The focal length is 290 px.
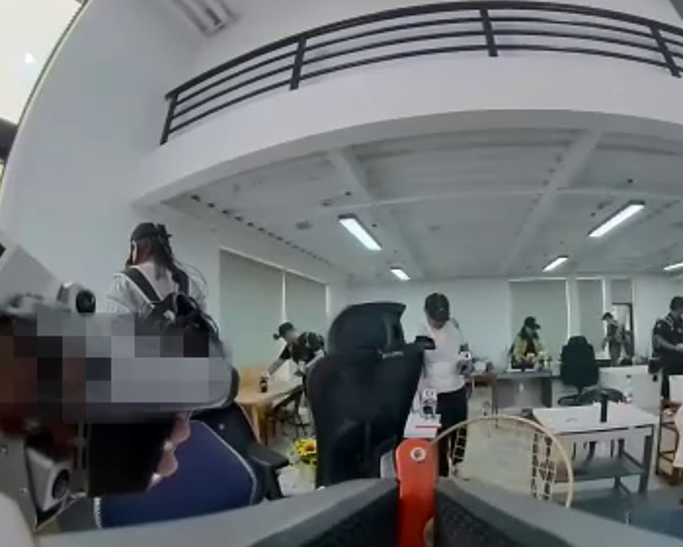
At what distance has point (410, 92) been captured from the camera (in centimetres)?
178.8

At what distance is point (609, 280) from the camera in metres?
3.771

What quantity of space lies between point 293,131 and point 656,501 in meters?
3.387

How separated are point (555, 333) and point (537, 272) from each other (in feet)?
3.608

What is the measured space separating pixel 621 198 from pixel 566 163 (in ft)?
4.339

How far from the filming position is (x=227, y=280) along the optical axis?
4.033 meters

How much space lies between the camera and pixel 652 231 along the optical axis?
2973 mm

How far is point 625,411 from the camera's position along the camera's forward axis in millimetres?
1110

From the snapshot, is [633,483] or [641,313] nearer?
[633,483]

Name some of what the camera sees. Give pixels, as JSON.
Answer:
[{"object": "utility knife", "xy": [414, 516]}]

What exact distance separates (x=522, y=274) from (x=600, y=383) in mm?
2290

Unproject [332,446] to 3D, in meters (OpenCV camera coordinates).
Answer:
(-0.048, 0.510, 0.799)

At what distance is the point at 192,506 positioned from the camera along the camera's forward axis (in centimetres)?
66.4

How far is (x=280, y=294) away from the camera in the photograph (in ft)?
17.090

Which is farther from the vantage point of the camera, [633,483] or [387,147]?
[387,147]

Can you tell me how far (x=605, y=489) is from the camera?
107.2 centimetres

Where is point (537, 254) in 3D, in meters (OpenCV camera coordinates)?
(3.170, -0.435, 4.203)
